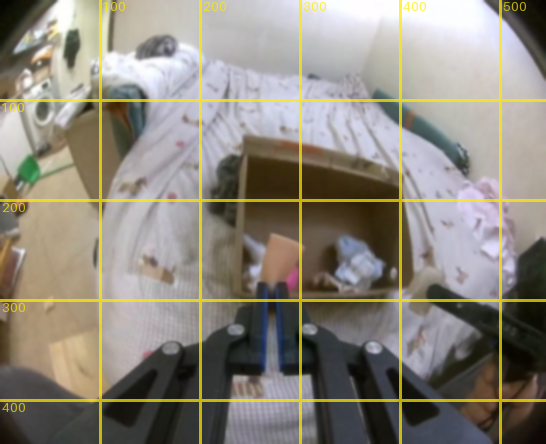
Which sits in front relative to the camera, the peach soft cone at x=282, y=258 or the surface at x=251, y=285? peach soft cone at x=282, y=258
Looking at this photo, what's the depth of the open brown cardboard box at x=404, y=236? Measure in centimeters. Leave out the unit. 31.5
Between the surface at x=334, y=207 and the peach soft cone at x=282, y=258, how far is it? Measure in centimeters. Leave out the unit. 30.0
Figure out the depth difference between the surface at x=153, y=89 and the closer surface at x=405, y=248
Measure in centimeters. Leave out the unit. 8.9
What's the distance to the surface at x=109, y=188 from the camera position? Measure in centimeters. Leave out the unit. 69.8
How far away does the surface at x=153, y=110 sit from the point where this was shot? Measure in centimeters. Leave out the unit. 44.2
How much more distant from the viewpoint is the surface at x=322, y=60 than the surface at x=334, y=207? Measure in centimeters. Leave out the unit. 86.7
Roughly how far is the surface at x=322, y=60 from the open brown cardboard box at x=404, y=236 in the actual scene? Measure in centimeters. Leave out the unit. 172.2
